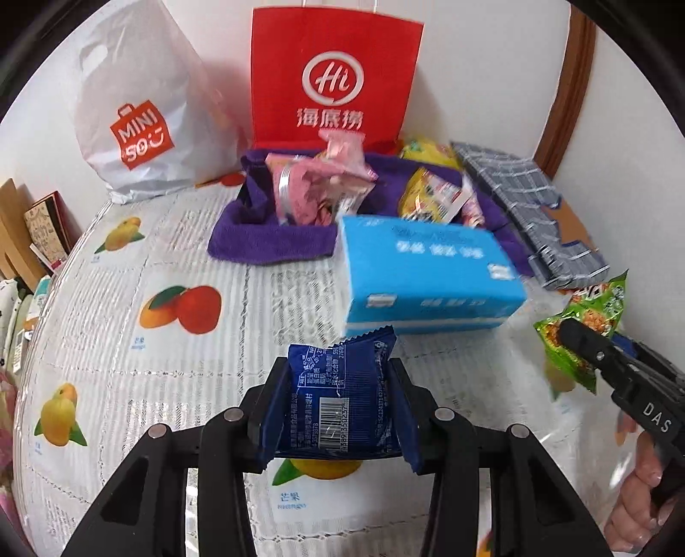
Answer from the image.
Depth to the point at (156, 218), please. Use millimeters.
approximately 278mm

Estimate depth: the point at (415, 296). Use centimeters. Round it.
approximately 17cm

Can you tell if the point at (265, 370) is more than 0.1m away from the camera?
yes

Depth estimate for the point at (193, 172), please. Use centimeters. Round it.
approximately 31cm

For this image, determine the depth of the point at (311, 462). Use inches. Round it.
approximately 6in

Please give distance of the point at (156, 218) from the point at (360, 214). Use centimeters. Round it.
approximately 27cm

